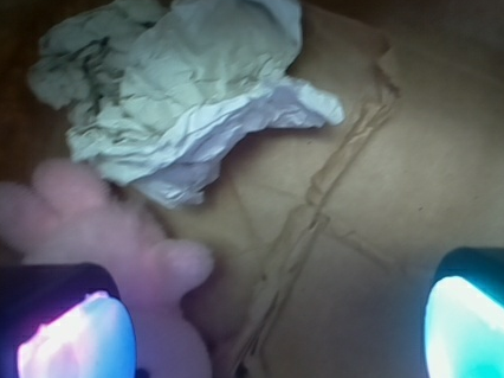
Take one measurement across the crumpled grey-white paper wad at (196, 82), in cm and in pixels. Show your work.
Actual size ≈ 5.8 cm
Edge pixels: (68, 139), (302, 36)
Size in the image = √((302 − 68)² + (139 − 36)²) = 256 px
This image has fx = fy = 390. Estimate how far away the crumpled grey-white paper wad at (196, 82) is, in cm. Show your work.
Depth = focal length × actual size / size in the image = 390 × 5.8 / 256 = 8.8 cm
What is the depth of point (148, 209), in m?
0.12
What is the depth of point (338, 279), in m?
0.11
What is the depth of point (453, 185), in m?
0.11
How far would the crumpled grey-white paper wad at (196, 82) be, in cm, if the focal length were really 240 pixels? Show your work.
Depth = focal length × actual size / size in the image = 240 × 5.8 / 256 = 5.4 cm
